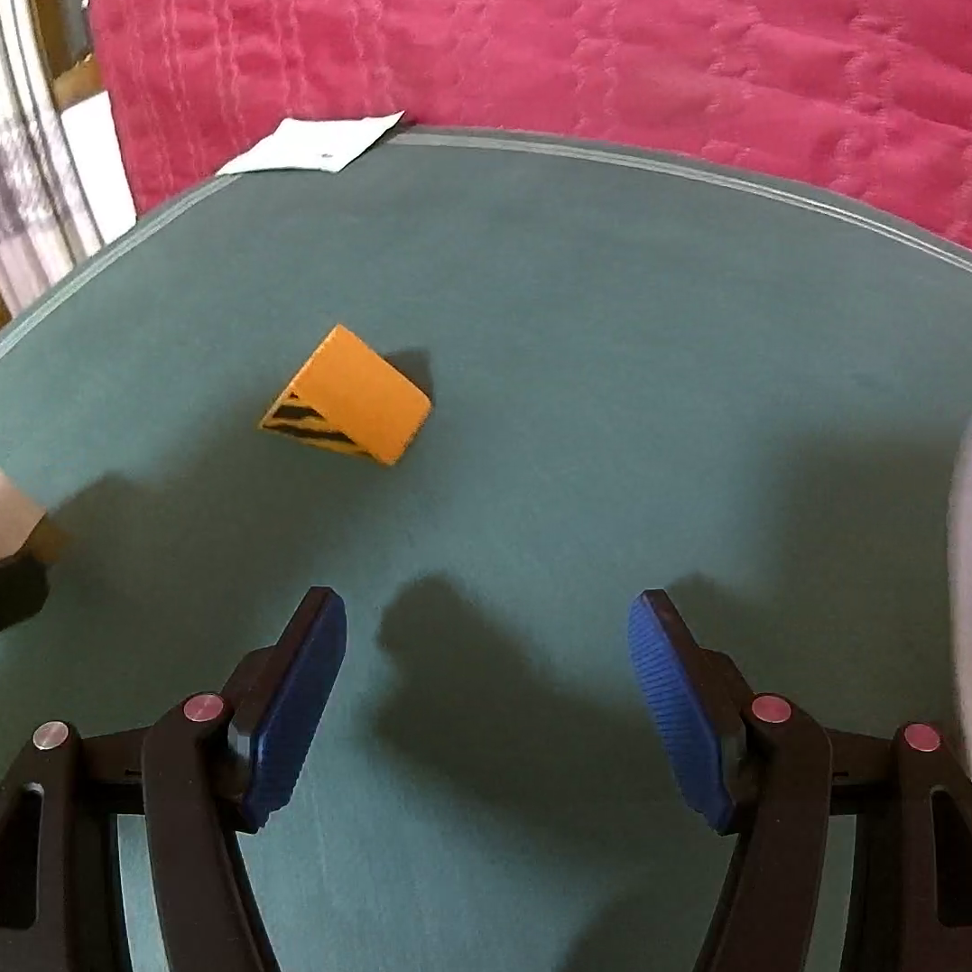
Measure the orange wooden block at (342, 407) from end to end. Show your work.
Physical size ≈ 4.0 cm
Edge pixels: (297, 373), (402, 453)
Size in the image = √((402 − 297)² + (453 − 373)²) = 132 px
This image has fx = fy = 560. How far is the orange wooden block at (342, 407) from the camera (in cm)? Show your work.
Distance from the camera = focal length × physical size / size in the image = 560 × 4.0 / 132 = 17.0 cm
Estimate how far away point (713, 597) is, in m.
0.13
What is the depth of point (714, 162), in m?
0.32
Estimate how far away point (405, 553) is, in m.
0.15
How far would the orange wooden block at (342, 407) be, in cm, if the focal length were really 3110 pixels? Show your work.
Distance from the camera = focal length × physical size / size in the image = 3110 × 4.0 / 132 = 94.2 cm
